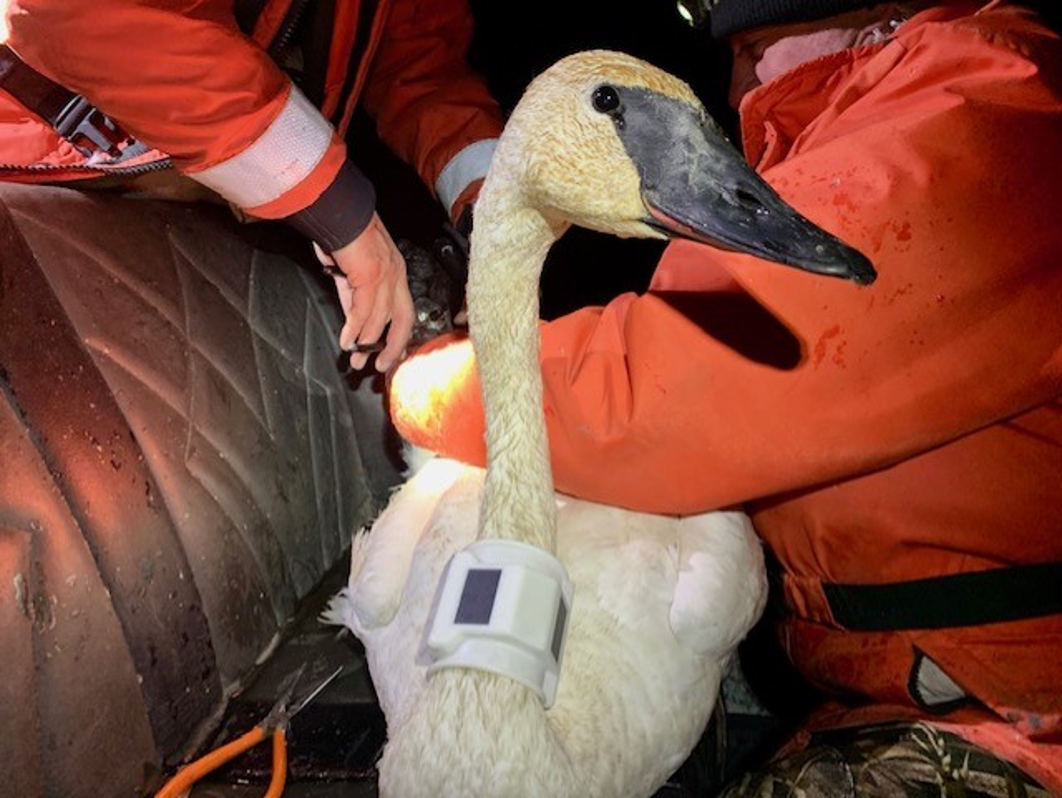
- what is distance of the black buckle to the camera
- 84.3 centimetres.
- What's the front-to-back distance from the spot at pixel column 510, row 563 to the spot at pixel column 183, row 408, relative to the camera?
- 25.3 centimetres.
- If you measured straight from the black buckle at column 90, row 128 to the spot at pixel column 490, row 652 with a ruler, what would you get?
- 57.0 centimetres.
- the depth at the spot at pixel column 490, row 652?
- 62.3 centimetres.
- Could you estimate how far the spot at pixel column 586, row 70 is from the camera?
- 61.1 centimetres.
